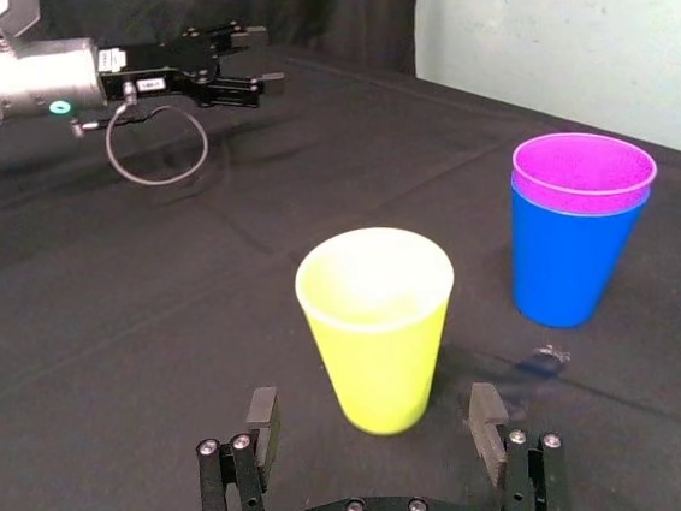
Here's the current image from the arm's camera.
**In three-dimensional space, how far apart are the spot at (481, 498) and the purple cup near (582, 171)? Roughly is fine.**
approx 17 centimetres

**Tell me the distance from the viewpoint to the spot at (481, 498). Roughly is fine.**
Somewhere near 20 centimetres.

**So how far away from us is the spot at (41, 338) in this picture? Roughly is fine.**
About 30 centimetres.

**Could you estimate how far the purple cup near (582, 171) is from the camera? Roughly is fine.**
About 25 centimetres from the camera.

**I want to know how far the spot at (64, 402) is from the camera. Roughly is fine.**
Around 26 centimetres.

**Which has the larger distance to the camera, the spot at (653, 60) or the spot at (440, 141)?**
It would be the spot at (653, 60).

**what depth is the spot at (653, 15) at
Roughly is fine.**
Estimated at 61 centimetres.

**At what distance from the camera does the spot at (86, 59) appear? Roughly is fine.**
The depth is 37 centimetres.

